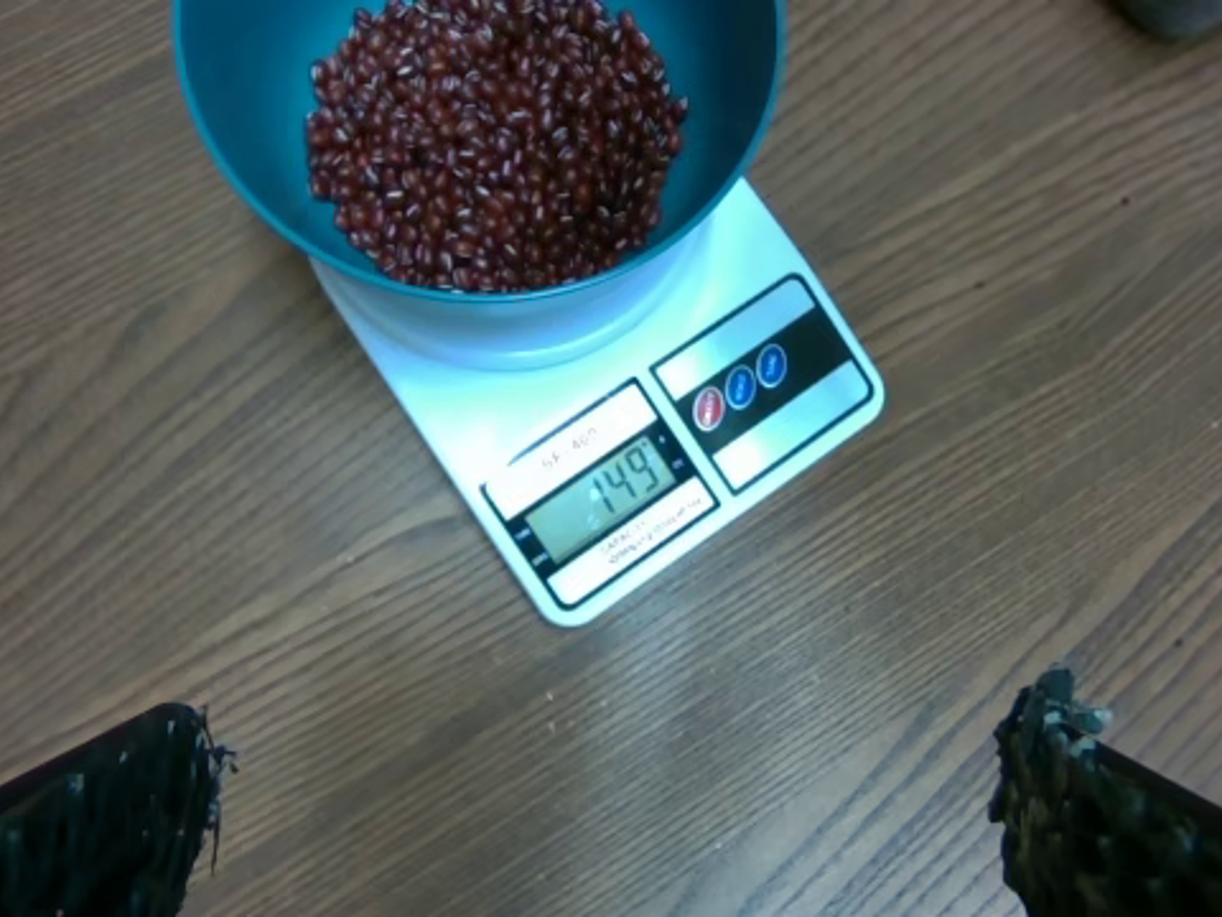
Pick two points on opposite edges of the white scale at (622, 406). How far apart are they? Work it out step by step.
Real size ≈ 15.0 cm
Opposite edges: (437, 453), (778, 225)
Size in the image = √((778 − 437)² + (453 − 225)²) = 410 px
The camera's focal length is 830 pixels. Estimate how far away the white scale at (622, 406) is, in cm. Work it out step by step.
Depth = focal length × real size / size in the image = 830 × 15.0 / 410 = 30.4 cm
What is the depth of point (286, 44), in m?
0.263
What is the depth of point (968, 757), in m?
0.304
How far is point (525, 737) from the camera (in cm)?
29.4
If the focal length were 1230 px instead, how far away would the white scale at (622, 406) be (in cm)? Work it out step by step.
Depth = focal length × real size / size in the image = 1230 × 15.0 / 410 = 45.0 cm
